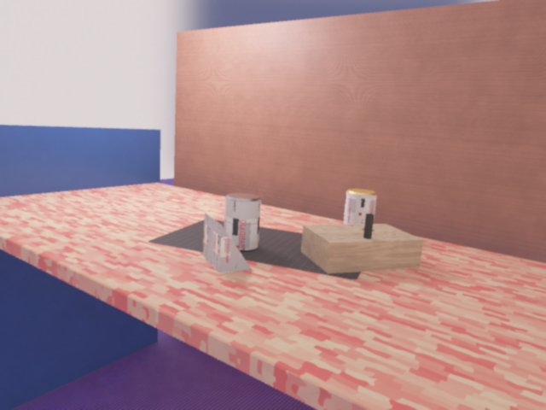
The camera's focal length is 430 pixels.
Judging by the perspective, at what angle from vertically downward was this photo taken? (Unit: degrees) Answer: around 79°
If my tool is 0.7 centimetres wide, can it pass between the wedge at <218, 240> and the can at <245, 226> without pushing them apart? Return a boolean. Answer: true
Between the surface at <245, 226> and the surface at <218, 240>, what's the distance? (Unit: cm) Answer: around 12.2 centimetres
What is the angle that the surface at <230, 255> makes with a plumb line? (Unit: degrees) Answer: around 0°
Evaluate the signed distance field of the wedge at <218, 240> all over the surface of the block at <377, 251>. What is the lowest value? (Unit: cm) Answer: around 13.2 centimetres
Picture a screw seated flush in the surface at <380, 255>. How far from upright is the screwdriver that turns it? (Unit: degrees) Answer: around 90°
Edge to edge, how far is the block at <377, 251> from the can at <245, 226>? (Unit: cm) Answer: around 9.0 centimetres
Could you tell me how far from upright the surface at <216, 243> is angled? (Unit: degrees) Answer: around 0°
